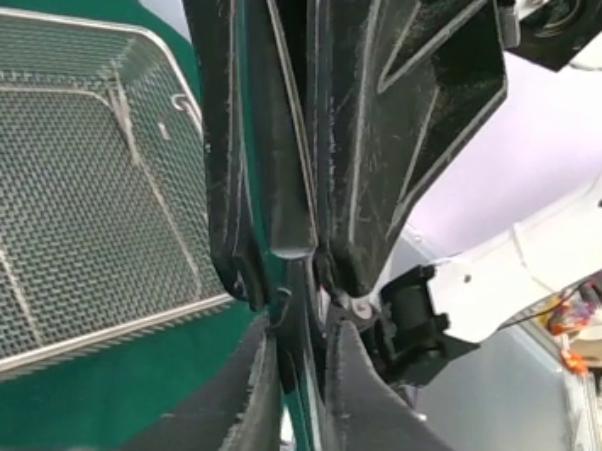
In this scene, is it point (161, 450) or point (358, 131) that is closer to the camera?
point (161, 450)

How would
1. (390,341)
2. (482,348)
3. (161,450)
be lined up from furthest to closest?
(482,348)
(390,341)
(161,450)

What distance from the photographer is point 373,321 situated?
1.952 ft

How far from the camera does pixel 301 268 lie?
11.0 centimetres

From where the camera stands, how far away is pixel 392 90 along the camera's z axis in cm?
13.0

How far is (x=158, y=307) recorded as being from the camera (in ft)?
1.735

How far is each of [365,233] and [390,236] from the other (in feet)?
0.034

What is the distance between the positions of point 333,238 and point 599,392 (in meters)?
1.366

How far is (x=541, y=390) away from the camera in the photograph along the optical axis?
93.3 cm

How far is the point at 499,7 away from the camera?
0.162 metres

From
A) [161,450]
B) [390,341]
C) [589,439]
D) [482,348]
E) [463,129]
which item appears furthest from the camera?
[589,439]

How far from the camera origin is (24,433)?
0.410 metres

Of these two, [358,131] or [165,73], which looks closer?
[358,131]

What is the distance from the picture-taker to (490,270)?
0.519 metres

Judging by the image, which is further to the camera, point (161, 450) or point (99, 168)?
point (99, 168)

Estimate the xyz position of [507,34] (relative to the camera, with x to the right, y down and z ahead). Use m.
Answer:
(0.052, -0.047, 0.165)

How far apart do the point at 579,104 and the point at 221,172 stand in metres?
0.730

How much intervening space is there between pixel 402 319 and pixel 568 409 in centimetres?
53.9

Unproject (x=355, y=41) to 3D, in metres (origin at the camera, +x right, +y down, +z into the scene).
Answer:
(0.009, -0.031, 0.114)

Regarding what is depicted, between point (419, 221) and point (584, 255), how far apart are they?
1.439 ft

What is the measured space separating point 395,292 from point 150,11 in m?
0.433

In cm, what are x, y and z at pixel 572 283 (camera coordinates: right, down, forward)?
(20.4, 4.4, 48.9)

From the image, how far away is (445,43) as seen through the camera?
156 mm
